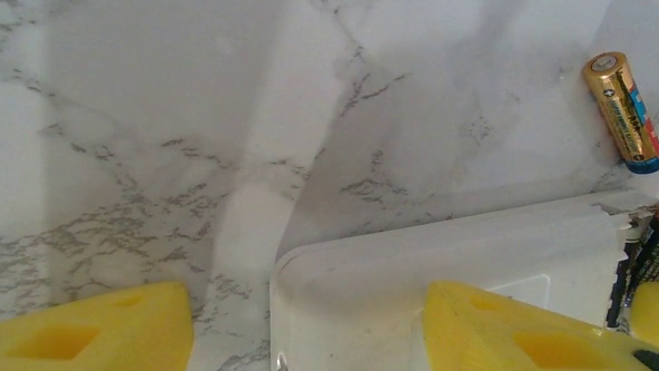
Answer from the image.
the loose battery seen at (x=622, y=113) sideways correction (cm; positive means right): +8.8
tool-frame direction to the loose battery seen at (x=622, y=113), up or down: up
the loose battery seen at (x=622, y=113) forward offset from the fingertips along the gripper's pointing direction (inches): 1.8
